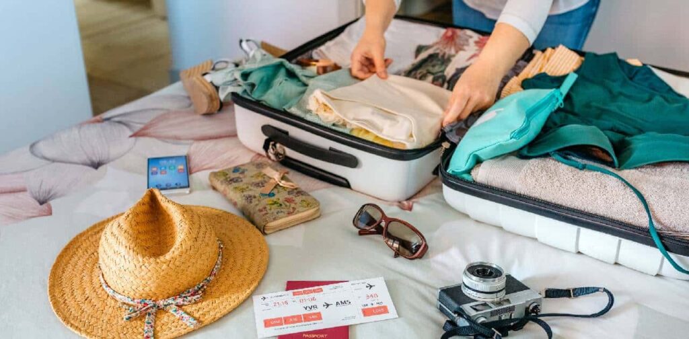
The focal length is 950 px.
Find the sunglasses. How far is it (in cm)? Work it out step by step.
Position in the image: (391, 231)
Edge pixels: (356, 212), (425, 251)
Span in the image = √((425 − 356)² + (251 − 212)²) = 79 px
Actual span ≈ 11.8 cm
Distance = focal length × actual span / span in the image = 950 × 11.8 / 79 = 141.9 cm
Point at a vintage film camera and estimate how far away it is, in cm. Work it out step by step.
Position in the image: (487, 296)
Edge pixels: (437, 294), (542, 298)
Span in the image = √((542 − 437)² + (298 − 294)²) = 105 px
Actual span ≈ 13.9 cm
Distance = focal length × actual span / span in the image = 950 × 13.9 / 105 = 125.8 cm
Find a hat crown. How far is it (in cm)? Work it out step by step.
Position in the image: (157, 249)
Edge pixels: (99, 261), (216, 237)
Span in the image = √((216 − 99)² + (261 − 237)²) = 119 px
Actual span ≈ 16.0 cm
Distance = focal length × actual span / span in the image = 950 × 16.0 / 119 = 127.7 cm
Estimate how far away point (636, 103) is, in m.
1.592
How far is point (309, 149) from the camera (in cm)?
156.9
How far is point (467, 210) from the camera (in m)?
1.476
